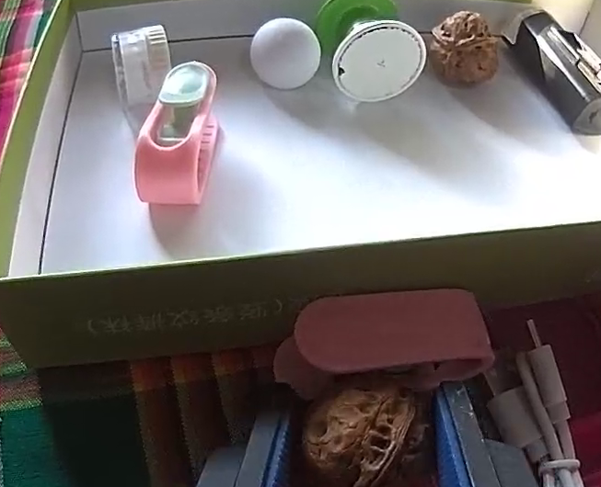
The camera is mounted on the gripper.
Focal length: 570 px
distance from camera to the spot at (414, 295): 126mm.
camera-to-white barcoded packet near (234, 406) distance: No white barcoded packet visible.
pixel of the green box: (271, 294)
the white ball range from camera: 190mm.
